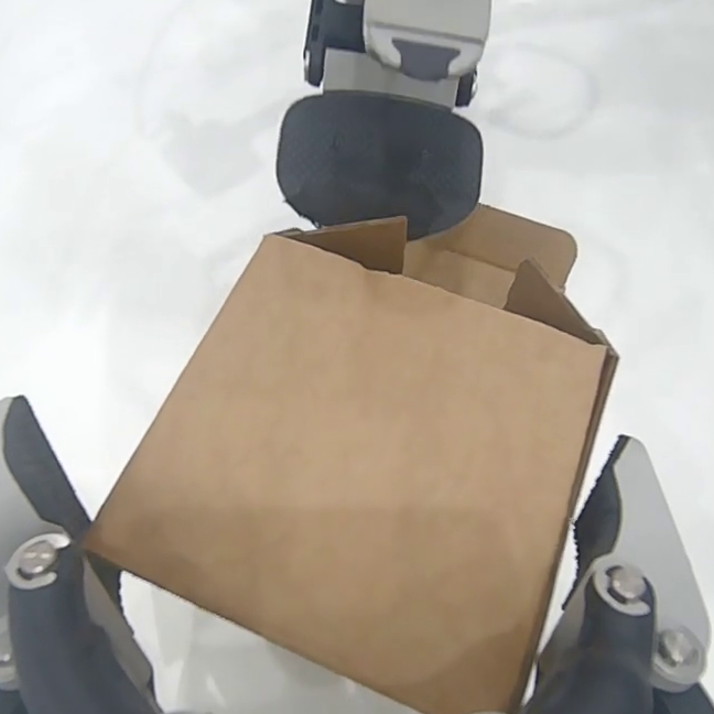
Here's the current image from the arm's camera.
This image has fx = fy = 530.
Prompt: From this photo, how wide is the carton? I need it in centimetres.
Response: 8.0 cm.

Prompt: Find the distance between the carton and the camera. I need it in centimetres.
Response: 9.7 cm.

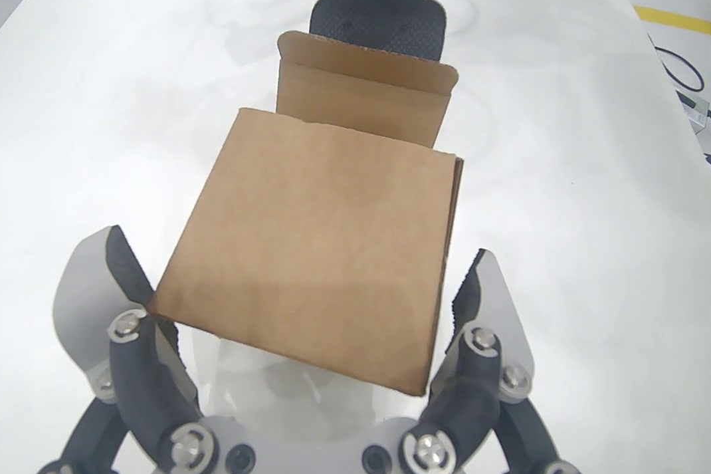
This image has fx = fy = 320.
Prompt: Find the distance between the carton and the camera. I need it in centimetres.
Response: 10.8 cm.

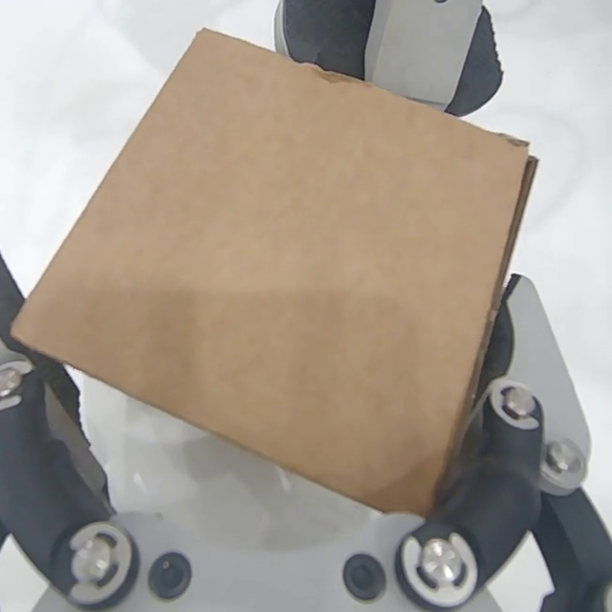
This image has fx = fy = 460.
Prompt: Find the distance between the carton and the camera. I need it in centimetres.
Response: 8.5 cm.

